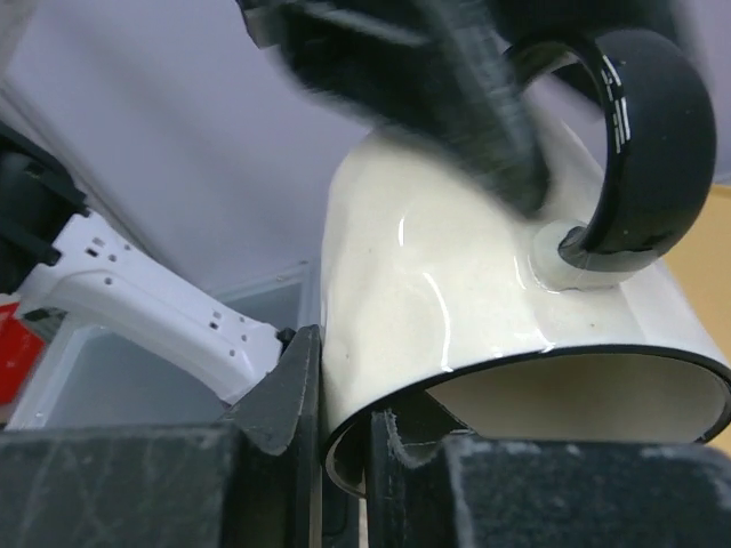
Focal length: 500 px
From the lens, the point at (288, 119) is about 59 centimetres away.
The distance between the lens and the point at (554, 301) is 8 centimetres.
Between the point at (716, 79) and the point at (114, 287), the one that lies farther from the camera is the point at (716, 79).
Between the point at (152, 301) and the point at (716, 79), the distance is 62 centimetres.
